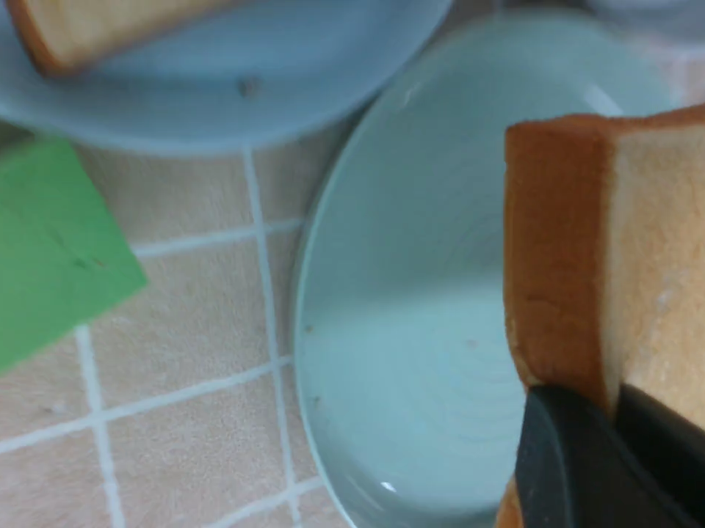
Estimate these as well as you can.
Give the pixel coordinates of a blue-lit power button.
No blue-lit power button in view
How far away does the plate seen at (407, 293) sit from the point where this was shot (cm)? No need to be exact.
22 cm
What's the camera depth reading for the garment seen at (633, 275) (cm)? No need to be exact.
Garment not found
